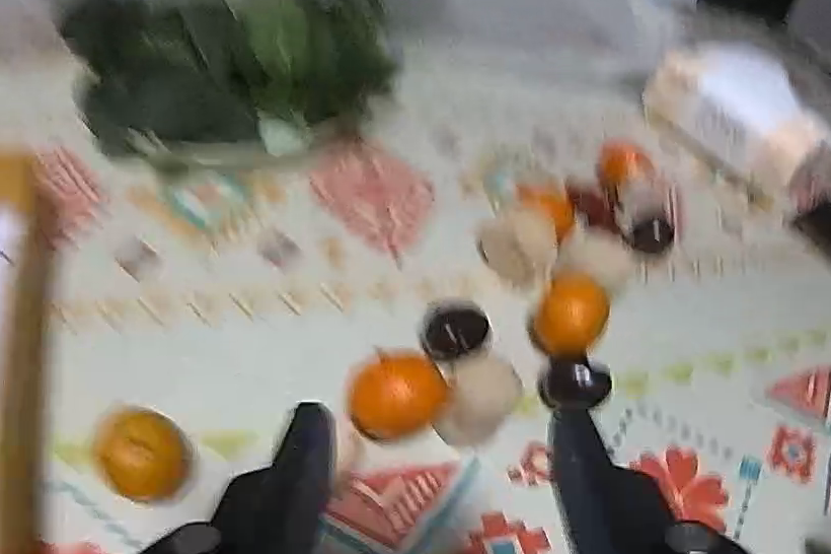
The width of the orange at (399, 391) is 1.4 inches.
